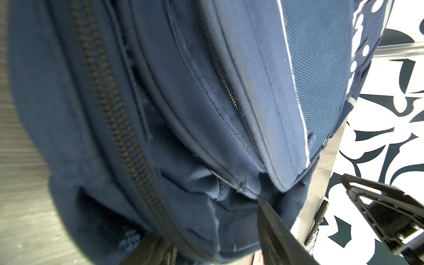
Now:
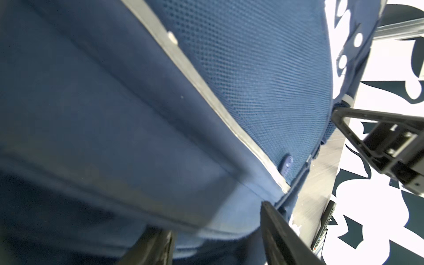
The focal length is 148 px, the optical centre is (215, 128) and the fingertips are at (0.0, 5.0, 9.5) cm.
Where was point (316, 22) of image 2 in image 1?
[346, 29]
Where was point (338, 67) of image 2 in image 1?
[350, 70]
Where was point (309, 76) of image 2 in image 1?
[335, 70]
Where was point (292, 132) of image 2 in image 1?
[317, 115]
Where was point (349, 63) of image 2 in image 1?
[357, 68]
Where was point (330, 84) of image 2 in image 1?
[346, 81]
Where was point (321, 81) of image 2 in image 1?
[342, 76]
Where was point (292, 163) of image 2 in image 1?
[313, 141]
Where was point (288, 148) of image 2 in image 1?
[313, 128]
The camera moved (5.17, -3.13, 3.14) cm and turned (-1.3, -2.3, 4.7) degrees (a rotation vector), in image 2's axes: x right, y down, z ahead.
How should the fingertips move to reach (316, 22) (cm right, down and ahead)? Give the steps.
Match in image 1: (346, 29)
Lens distortion: small
Without the rotation = (346, 29) rotated by (1.3, 2.3, -4.7) degrees = (350, 9)
Parallax in x = 350 - 316 = 34 px
Pixels from centre = 350 - 215 = 135 px
Depth = (focal length * move right - pixels from centre * move ahead) / parallax = (148 * 5.17 - 135 * 3.14) / 34 = (765.16 - 423.9) / 34 = 341.26 / 34 = 10.0 cm
Right of the camera ≈ 6.8 cm
Down from the camera ≈ -6.7 cm
Offset = (right, down, depth) - fingertips = (6.8, -6.7, 10.0) - (0.0, 5.0, 9.5) = (6.8, -11.7, 0.5) cm
Would closing now pinch that exact spot? no
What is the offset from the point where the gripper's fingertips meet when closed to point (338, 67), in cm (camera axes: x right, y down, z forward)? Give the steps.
Match in image 1: (350, 70)
Lens distortion: small
Without the rotation = (350, 70) rotated by (1.3, 2.3, -4.7) degrees = (357, 52)
Parallax in x = 357 - 338 = 19 px
Pixels from centre = 357 - 215 = 142 px
Depth = (focal length * move right - pixels from centre * move ahead) / parallax = (148 * 5.17 - 142 * 3.14) / 19 = (765.16 - 445.88) / 19 = 319.28 / 19 = 16.8 cm
Right of the camera ≈ 14.0 cm
Down from the camera ≈ -6.5 cm
Offset = (right, down, depth) - fingertips = (14.0, -6.5, 16.8) - (0.0, 5.0, 9.5) = (14.0, -11.5, 7.3) cm
Would closing now pinch that exact spot? no
